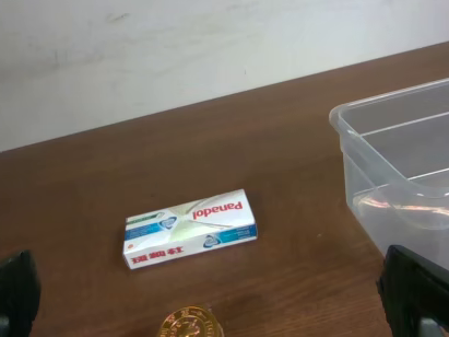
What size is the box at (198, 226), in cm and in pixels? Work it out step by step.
Actual span ≈ 12.2 cm
Edge pixels: (123, 245), (252, 213)
Span in the image = √((252 − 123)² + (245 − 213)²) = 133 px
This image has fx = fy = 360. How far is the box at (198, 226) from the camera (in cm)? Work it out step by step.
Distance = focal length × actual span ÷ span in the image = 360 × 12.2 ÷ 133 = 33.0 cm
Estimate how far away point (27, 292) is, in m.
0.09
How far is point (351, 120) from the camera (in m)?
0.31
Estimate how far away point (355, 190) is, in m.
0.31
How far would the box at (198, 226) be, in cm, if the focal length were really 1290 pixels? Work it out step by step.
Distance = focal length × actual span ÷ span in the image = 1290 × 12.2 ÷ 133 = 118.3 cm
